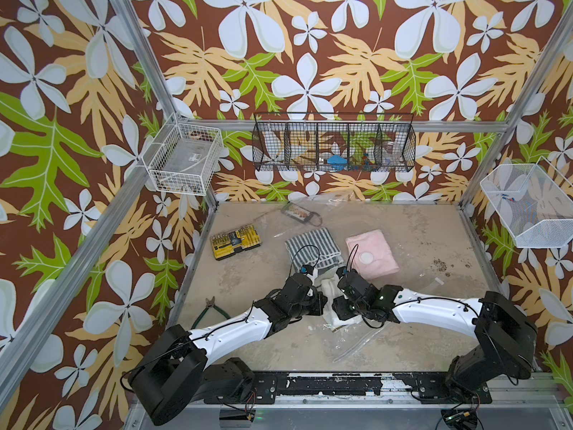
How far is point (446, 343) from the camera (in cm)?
84.4
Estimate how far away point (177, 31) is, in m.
0.743
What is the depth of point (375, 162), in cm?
98.8
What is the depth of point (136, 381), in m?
0.435
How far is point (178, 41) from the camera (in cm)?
76.3
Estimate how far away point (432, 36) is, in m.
0.756
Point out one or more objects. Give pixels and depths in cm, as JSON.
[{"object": "black battery holder with wires", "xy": [295, 211], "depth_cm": 117.4}, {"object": "white wire basket", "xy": [184, 158], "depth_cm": 87.6}, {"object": "black base mounting rail", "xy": [308, 388], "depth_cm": 76.5}, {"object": "white vacuum bag valve", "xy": [366, 257], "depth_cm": 100.2}, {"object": "white mesh basket", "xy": [540, 208], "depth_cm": 81.9}, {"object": "yellow screwdriver bit case", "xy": [224, 244], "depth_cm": 105.1}]
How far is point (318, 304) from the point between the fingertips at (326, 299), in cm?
10.9
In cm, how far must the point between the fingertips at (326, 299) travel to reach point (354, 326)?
13.5
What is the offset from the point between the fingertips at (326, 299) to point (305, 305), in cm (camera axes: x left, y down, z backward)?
6.0, -1.7, 13.4
